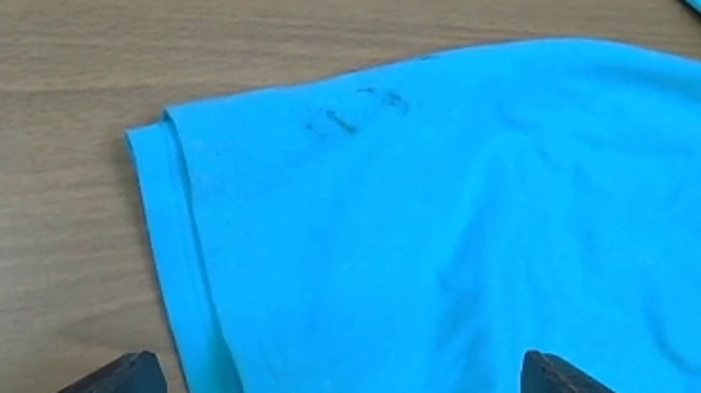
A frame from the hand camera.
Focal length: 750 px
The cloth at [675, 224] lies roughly 24.1 centimetres from the fingertips.
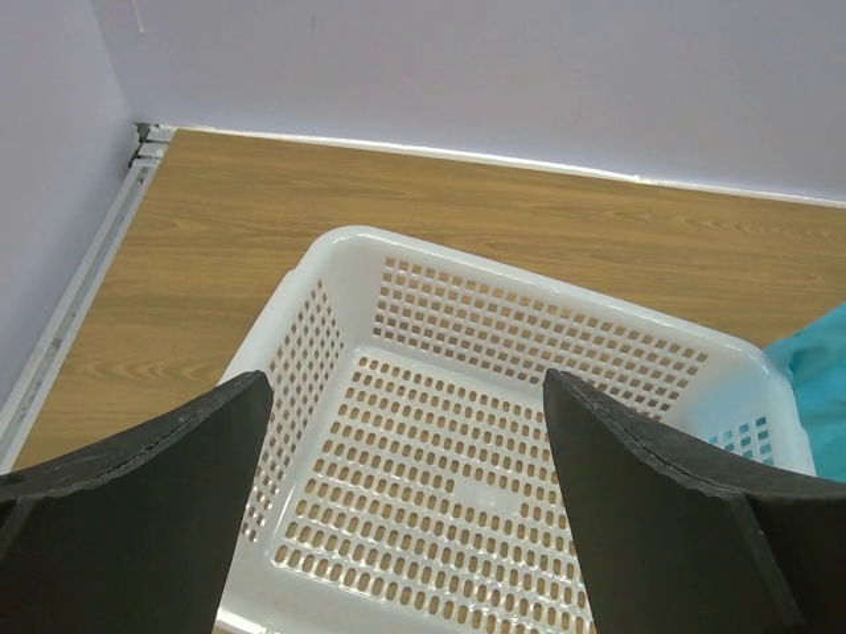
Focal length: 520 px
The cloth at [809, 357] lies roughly 33.3 centimetres from the fingertips.
